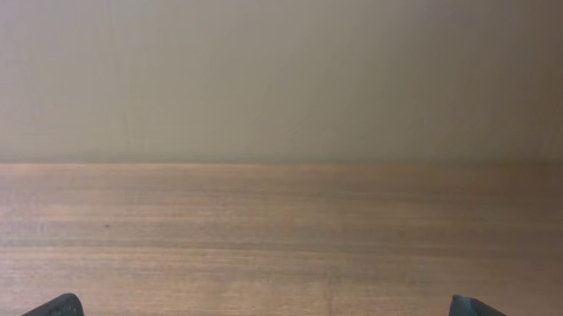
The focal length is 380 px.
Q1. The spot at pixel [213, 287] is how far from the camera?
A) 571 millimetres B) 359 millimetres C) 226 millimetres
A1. B) 359 millimetres

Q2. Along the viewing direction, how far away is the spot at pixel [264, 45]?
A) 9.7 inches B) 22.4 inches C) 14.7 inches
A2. B) 22.4 inches

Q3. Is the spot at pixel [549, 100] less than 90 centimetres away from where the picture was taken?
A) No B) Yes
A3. B) Yes

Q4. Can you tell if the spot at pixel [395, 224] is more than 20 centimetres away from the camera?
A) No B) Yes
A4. B) Yes

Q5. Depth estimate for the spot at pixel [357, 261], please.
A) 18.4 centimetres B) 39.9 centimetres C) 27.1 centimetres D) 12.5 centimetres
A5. B) 39.9 centimetres

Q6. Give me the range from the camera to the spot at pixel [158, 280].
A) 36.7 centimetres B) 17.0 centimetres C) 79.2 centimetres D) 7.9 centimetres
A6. A) 36.7 centimetres

